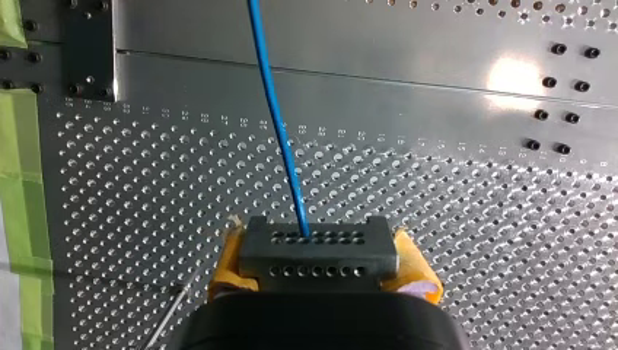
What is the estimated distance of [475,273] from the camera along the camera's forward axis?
1.573 feet

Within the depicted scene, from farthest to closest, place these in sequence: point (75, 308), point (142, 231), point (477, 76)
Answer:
1. point (75, 308)
2. point (142, 231)
3. point (477, 76)

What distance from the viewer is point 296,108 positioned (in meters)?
0.436

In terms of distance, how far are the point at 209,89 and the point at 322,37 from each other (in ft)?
0.402

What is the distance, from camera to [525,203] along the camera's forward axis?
0.451 meters

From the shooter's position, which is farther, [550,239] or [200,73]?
[550,239]

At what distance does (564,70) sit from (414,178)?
16.8 centimetres

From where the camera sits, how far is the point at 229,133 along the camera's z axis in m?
0.448

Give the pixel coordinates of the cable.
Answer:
[279, 118]

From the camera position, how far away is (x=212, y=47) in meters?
0.422

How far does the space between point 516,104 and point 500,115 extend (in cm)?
1.7

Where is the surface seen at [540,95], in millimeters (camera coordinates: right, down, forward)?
(217, -87, 417)

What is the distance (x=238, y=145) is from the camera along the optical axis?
451 millimetres

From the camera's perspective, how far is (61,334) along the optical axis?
539 mm

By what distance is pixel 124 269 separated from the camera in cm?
50.5

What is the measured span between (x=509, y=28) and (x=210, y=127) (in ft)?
0.979

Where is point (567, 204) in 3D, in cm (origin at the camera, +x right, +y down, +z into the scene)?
(26.3, 1.8, 45.1)

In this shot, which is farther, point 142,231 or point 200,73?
point 142,231
